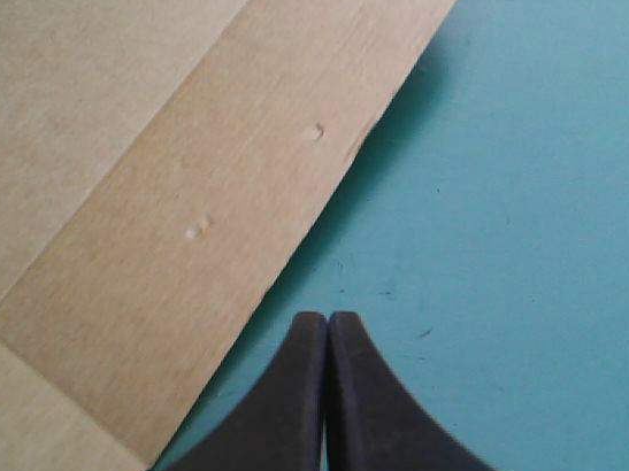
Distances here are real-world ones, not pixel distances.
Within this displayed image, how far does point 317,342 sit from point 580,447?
0.537 feet

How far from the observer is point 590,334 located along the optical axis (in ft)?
0.783

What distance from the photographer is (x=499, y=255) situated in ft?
0.828

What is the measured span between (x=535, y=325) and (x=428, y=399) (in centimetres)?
5.7

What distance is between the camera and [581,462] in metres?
0.216

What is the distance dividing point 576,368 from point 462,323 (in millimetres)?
47

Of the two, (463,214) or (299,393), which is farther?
(463,214)

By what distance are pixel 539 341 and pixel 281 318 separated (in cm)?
10.7

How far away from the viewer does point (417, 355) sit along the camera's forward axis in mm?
233

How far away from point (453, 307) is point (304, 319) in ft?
0.468

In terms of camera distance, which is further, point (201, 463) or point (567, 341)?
point (567, 341)

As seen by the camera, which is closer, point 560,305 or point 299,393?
point 299,393

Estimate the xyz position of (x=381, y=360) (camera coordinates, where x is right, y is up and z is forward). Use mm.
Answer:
(11, -21, 98)

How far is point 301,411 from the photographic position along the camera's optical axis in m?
0.082

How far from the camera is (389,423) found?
79mm

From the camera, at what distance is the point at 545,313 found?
242 millimetres

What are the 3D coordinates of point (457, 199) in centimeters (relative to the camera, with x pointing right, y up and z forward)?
(6.7, 1.7, 26.5)

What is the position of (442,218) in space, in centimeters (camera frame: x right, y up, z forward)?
(5.9, 0.8, 26.0)

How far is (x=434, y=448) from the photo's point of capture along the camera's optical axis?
73 mm

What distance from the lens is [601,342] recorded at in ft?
0.779
